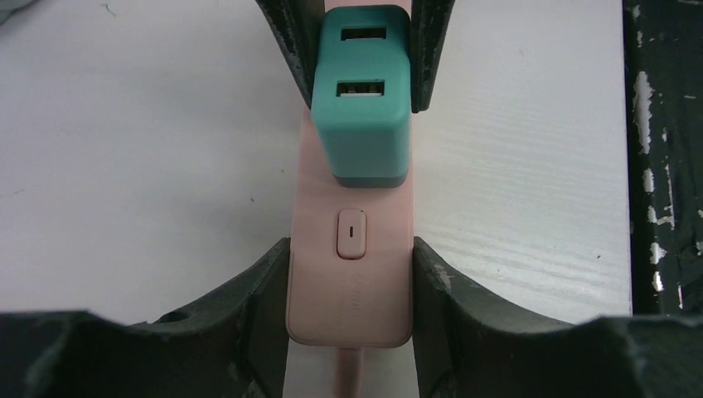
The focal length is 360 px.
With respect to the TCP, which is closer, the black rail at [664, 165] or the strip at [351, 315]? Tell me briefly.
Should be the strip.
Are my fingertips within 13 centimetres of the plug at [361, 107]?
yep
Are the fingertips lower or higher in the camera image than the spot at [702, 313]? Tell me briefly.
In the camera image, the fingertips appear higher than the spot at [702, 313].
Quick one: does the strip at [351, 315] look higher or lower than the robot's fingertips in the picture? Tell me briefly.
The strip at [351, 315] is lower in the picture.
